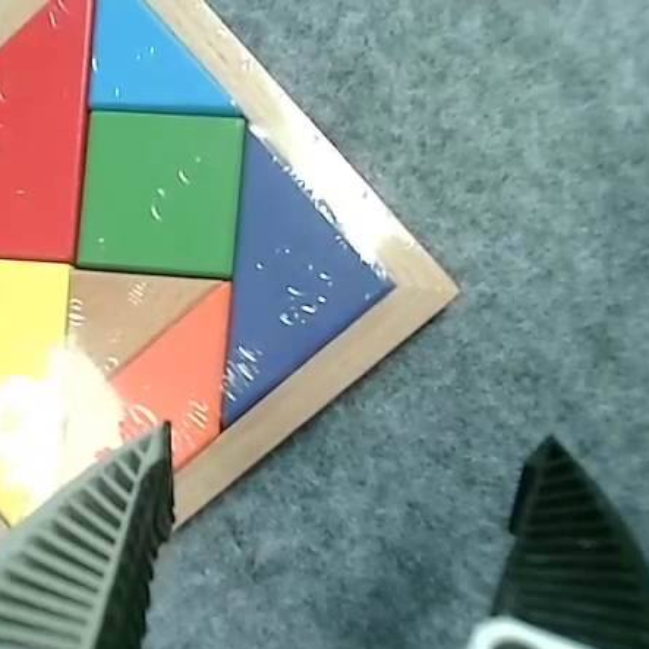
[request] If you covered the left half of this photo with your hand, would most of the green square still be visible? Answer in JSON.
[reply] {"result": "no"}
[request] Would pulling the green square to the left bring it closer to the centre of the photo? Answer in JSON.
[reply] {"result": "no"}
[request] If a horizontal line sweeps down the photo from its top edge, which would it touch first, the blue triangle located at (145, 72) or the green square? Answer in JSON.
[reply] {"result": "the blue triangle"}
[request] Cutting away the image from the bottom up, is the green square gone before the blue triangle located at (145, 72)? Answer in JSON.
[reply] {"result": "yes"}
